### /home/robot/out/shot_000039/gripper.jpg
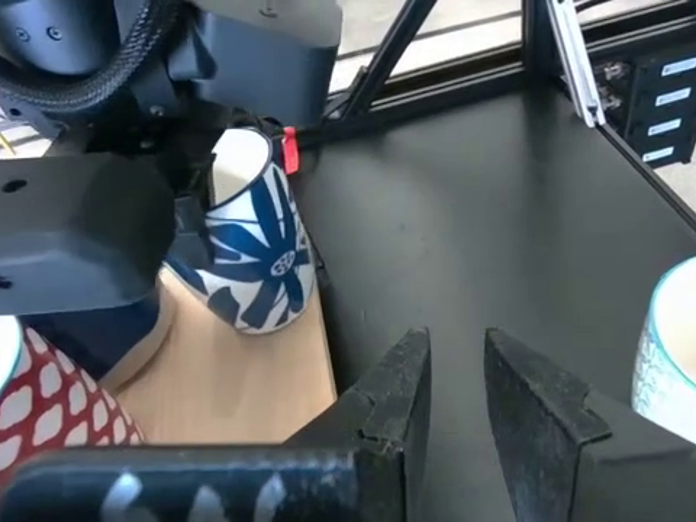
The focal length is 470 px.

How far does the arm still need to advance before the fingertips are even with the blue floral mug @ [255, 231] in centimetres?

14.5

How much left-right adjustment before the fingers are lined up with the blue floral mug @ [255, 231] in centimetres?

left by 9.5

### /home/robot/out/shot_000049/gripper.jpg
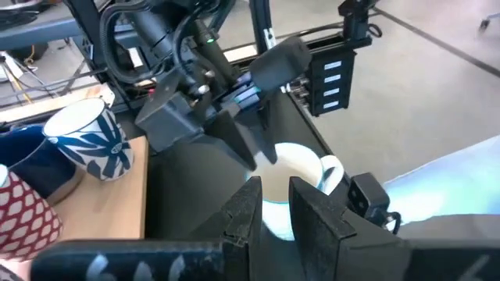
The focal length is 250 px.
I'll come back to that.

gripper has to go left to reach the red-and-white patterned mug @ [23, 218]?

yes

